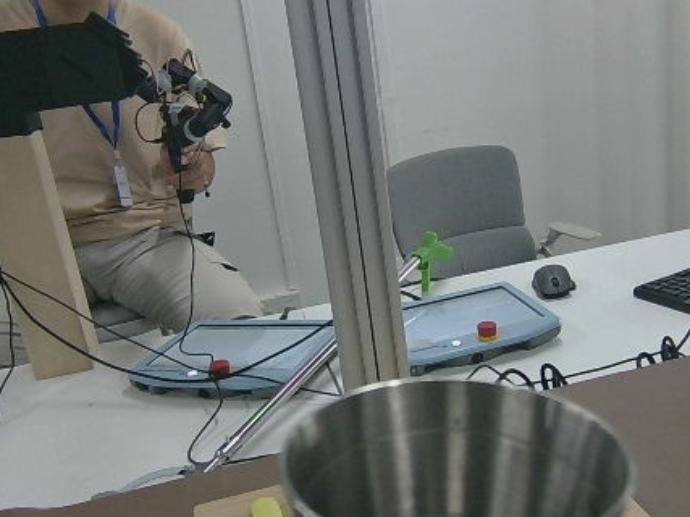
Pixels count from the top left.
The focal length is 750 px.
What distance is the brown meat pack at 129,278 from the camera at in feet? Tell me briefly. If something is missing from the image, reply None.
None

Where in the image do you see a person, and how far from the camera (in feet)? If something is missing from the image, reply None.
76,136, 5.4 feet

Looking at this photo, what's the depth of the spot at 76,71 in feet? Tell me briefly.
That's 3.8 feet.

